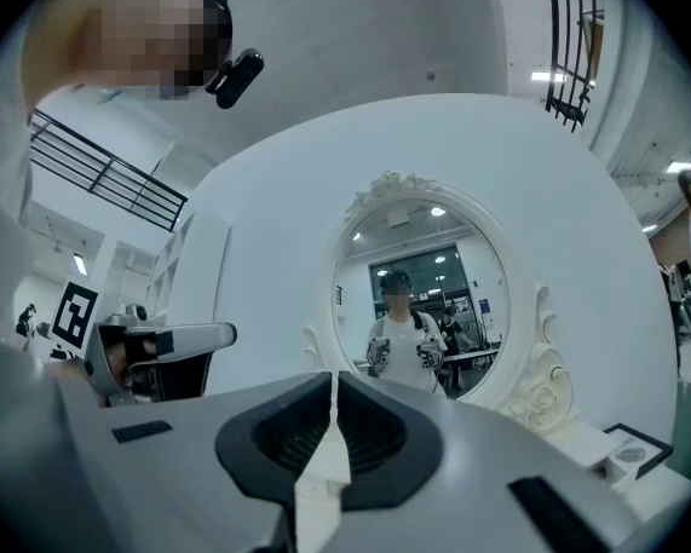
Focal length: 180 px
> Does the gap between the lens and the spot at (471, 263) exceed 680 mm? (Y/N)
N.
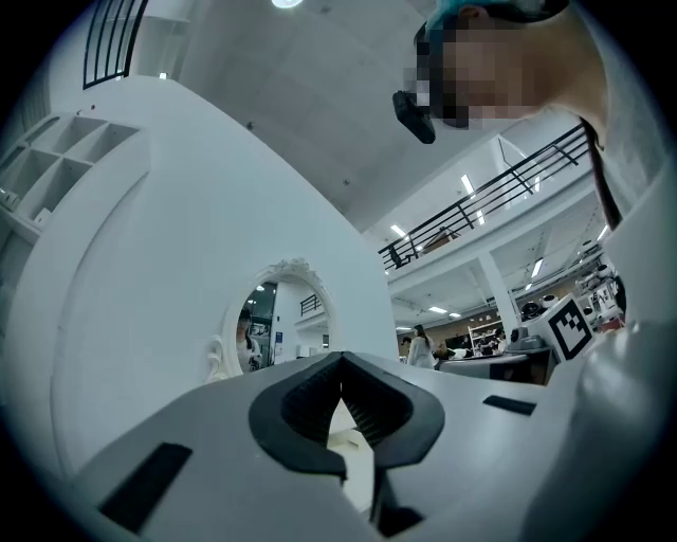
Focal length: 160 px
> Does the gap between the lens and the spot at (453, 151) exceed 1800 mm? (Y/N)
Y.
